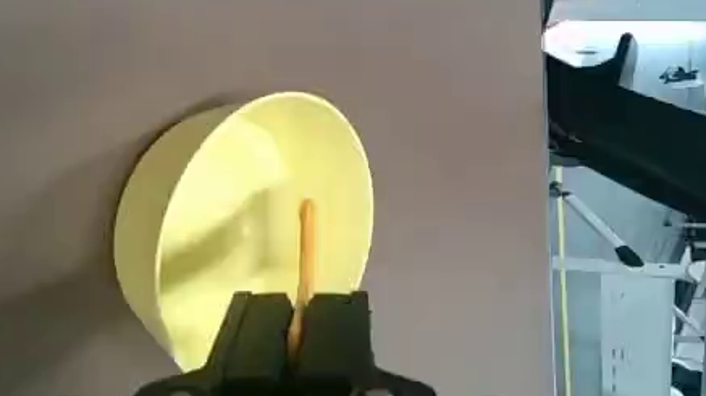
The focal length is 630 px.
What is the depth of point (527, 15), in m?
0.516
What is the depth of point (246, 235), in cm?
28.5
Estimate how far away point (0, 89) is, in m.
0.198
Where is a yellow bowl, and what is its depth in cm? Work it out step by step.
Location: (209, 223)
Opposite edges: (118, 279), (366, 156)
Apparent span = sqrt((366 - 118)^2 + (279 - 156)^2) = 277 px
True span: about 11.3 cm
Distance = focal length * true span / apparent span = 630 * 11.3 / 277 = 25.7 cm
